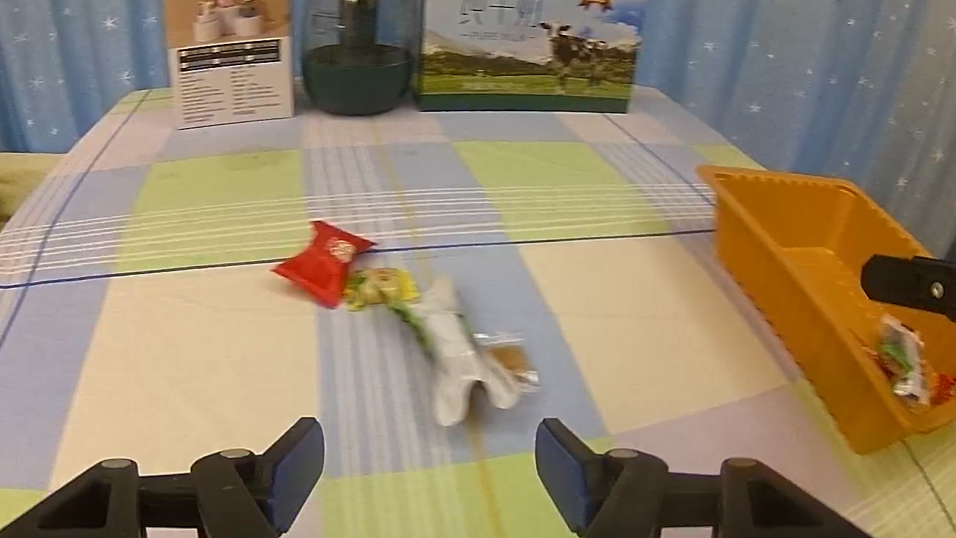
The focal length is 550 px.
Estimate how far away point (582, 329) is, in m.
0.333
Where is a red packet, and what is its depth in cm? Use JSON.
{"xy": [318, 270], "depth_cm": 33.8}
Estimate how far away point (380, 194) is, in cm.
44.0
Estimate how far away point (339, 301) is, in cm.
33.7
